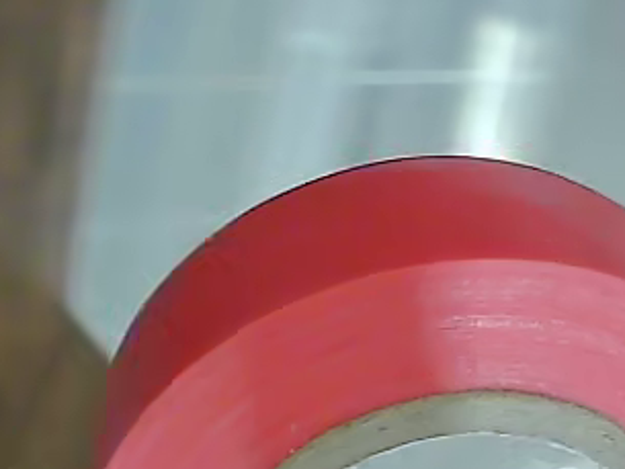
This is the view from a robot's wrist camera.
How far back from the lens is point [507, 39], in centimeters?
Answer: Point [507, 39] sits about 30.5cm away.
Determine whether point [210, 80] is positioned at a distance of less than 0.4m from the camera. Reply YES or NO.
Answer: YES
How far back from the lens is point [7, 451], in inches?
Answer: It's about 10.1in away.
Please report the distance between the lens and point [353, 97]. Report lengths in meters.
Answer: It's about 0.279m away.
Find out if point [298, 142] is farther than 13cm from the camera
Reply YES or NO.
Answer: YES
